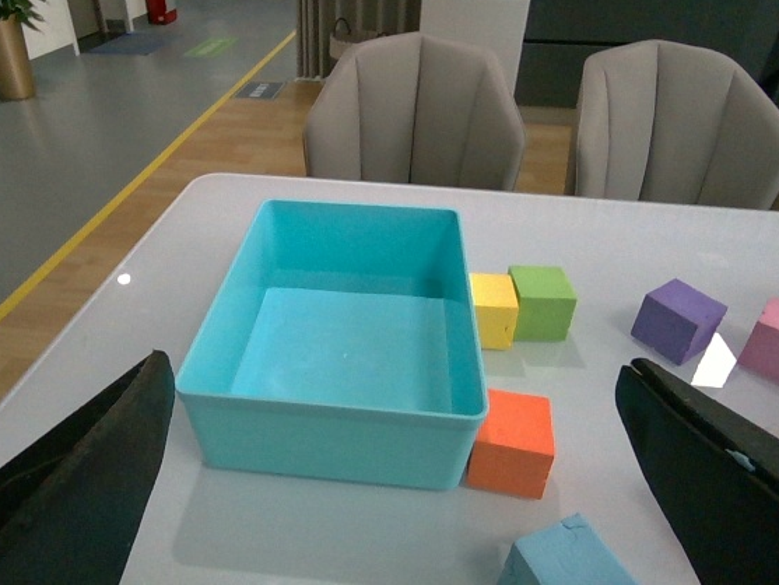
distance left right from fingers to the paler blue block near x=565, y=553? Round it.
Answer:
5in to the right.
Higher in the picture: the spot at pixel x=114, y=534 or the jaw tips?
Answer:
The jaw tips.
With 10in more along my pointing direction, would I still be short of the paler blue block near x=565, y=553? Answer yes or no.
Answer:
No.
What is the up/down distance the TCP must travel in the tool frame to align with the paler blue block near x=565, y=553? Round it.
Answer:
11in down.
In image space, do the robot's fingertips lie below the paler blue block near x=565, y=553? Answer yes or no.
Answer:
No.
